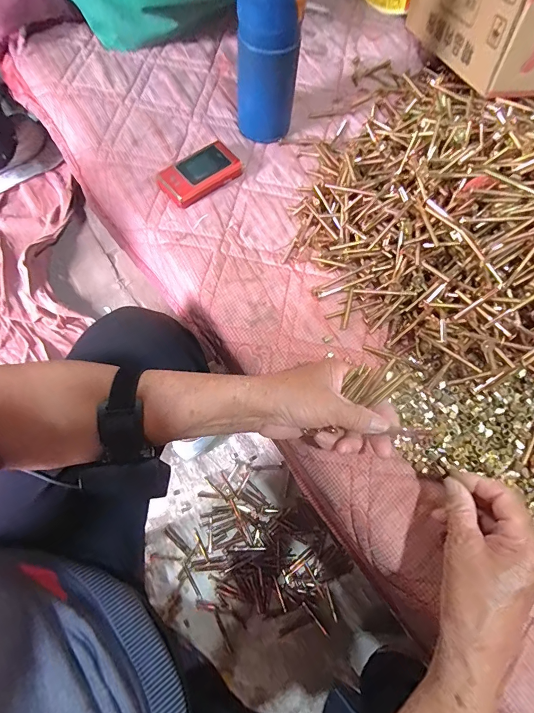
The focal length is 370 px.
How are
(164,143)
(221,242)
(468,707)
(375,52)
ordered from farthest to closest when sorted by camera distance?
(375,52), (164,143), (221,242), (468,707)

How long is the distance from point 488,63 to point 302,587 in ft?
2.94

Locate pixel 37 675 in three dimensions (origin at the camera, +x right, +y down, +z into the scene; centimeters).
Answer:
(-15.6, 21.7, 25.3)

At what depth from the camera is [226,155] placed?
19.14 inches

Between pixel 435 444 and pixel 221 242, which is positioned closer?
pixel 435 444

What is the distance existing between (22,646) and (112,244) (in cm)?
92.6

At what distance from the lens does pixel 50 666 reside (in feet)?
0.85

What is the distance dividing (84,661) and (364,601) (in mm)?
606

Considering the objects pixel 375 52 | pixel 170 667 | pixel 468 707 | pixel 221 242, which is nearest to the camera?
pixel 468 707

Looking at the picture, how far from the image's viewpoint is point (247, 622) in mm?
714

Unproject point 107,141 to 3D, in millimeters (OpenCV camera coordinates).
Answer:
(-215, -289, 501)

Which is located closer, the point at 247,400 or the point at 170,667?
the point at 247,400

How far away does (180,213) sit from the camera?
0.47 meters

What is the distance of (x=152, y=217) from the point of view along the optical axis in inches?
18.34

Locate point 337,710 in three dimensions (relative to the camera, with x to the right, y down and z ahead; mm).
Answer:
(56, 281, 295)

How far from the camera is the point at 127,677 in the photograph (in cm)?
30.7

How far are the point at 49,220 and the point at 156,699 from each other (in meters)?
1.03

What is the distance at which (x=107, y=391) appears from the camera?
12.43 inches

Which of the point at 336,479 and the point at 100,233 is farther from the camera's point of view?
the point at 100,233

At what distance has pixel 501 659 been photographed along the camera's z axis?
9.79 inches

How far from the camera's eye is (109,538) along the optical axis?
406 millimetres

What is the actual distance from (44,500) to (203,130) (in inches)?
19.76

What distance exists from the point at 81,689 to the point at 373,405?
12.17 inches
